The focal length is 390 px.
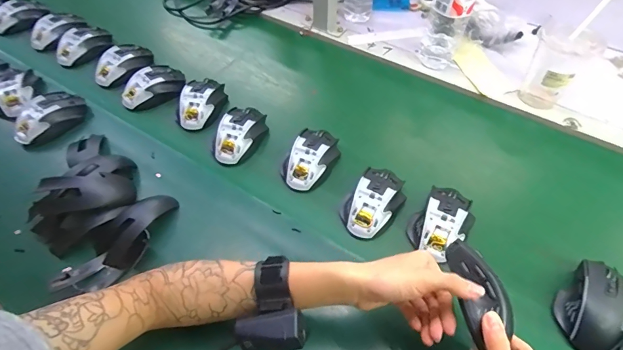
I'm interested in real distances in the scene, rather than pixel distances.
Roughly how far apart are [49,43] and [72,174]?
1.490 ft

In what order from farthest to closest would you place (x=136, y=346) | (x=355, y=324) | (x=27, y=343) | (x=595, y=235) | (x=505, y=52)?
(x=505, y=52), (x=595, y=235), (x=355, y=324), (x=136, y=346), (x=27, y=343)

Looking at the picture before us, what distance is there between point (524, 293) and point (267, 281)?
332 millimetres

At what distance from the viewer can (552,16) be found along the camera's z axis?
2.649ft

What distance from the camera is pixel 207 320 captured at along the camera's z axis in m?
0.416

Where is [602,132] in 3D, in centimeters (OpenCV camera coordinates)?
(49.0, -7.1, 65.0)

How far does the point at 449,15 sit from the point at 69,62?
29.42 inches

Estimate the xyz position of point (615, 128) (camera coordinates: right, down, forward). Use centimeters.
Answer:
(51.3, -7.8, 65.3)

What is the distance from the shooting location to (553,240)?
54.1cm

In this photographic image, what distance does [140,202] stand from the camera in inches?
21.52

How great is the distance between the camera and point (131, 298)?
0.387 metres

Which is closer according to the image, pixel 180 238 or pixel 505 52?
pixel 180 238

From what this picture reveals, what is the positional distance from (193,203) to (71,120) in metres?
0.278

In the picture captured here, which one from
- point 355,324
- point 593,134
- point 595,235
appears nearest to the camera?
point 355,324

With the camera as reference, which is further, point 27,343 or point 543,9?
point 543,9

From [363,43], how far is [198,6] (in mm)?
395

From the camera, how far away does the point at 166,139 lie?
2.179 feet

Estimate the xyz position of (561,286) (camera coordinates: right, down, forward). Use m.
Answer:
(0.321, 0.144, 0.496)

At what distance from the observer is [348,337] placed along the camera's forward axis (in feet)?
1.577

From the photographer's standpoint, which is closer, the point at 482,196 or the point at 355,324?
the point at 355,324

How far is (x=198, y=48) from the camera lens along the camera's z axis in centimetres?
84.0

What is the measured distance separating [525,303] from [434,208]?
0.157 metres

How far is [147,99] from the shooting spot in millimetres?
701
